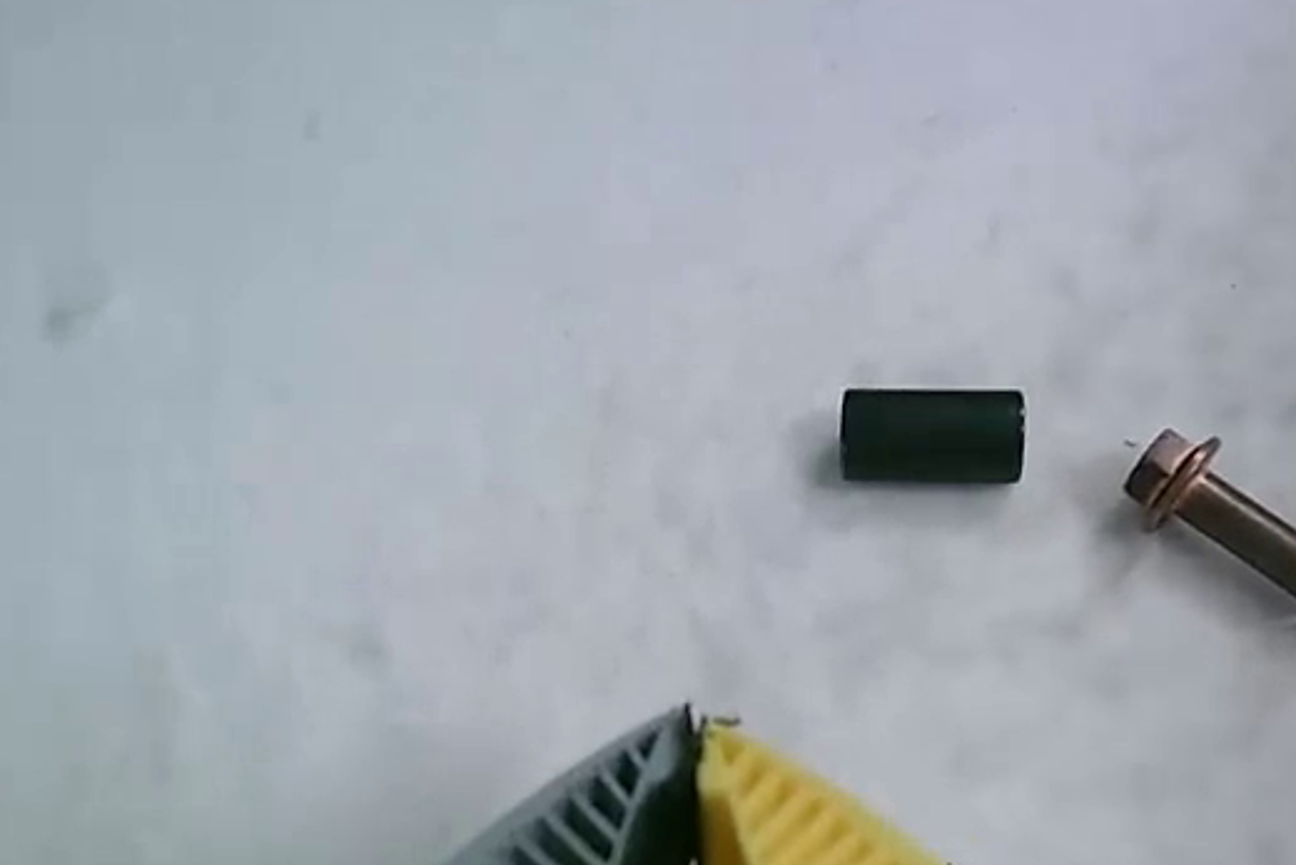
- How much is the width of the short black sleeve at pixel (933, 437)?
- 1.6 cm
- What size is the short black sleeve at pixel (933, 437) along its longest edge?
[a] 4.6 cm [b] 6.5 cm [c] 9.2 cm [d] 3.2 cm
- [d] 3.2 cm
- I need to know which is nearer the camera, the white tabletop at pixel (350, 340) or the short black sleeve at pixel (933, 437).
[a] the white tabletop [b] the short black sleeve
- [b] the short black sleeve
